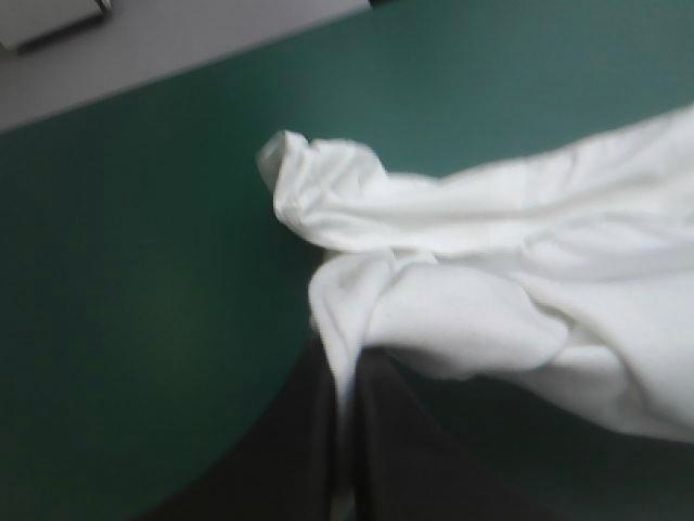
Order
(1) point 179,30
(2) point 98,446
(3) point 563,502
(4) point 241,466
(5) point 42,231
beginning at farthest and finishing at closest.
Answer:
1. (1) point 179,30
2. (5) point 42,231
3. (2) point 98,446
4. (3) point 563,502
5. (4) point 241,466

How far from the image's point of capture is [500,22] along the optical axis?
550mm

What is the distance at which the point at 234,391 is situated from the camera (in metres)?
0.43

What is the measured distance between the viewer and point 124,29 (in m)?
2.06

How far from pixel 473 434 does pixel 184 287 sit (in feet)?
0.90

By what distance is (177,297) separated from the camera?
485mm

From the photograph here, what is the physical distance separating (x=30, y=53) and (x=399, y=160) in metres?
2.13

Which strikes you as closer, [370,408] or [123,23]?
[370,408]

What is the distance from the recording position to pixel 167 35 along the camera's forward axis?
6.544 ft

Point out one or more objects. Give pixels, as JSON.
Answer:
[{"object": "T-shirt", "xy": [467, 294]}]

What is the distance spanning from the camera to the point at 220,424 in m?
0.42

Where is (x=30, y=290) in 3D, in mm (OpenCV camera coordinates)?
(-299, 54, 521)

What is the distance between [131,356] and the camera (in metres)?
0.47

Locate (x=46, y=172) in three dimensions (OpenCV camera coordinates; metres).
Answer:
(-0.323, -0.067, 0.591)

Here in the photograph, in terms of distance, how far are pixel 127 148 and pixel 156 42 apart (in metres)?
1.59

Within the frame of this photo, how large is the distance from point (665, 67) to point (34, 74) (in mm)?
2183

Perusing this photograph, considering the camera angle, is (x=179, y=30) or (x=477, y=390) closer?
(x=477, y=390)

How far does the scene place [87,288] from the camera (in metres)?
0.51
